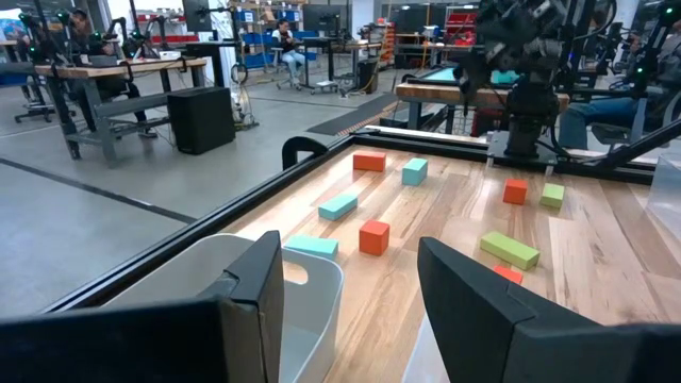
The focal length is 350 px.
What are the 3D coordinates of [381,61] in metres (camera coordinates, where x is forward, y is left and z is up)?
(4.946, -0.553, 1.918)

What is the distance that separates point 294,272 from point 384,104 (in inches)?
182.59

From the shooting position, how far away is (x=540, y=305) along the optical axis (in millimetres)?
61

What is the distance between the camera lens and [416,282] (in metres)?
0.373

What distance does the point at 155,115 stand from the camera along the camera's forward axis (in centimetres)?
373.4

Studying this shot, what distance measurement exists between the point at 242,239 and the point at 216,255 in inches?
1.27

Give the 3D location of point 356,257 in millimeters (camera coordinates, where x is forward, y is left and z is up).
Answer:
(416, -17, -77)

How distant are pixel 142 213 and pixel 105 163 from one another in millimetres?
1219

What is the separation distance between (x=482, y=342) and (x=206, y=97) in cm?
352.6

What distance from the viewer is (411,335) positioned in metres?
0.309

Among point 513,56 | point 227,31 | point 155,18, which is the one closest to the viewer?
point 513,56

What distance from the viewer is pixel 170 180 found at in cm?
273.7

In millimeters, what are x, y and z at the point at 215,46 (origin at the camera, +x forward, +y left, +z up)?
(3548, 1321, 1536)

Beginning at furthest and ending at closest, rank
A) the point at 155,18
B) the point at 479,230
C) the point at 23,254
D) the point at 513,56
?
the point at 155,18 > the point at 23,254 > the point at 513,56 > the point at 479,230

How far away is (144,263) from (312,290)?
20.9 cm

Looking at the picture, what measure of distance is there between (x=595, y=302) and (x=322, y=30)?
5.149 metres

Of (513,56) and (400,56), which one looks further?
(400,56)

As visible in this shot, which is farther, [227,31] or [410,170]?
[227,31]

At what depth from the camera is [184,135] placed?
3223 millimetres

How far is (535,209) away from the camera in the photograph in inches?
20.81

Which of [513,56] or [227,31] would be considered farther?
[227,31]

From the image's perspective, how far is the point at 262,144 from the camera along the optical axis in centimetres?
351.5

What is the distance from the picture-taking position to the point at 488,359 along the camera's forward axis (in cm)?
6.4
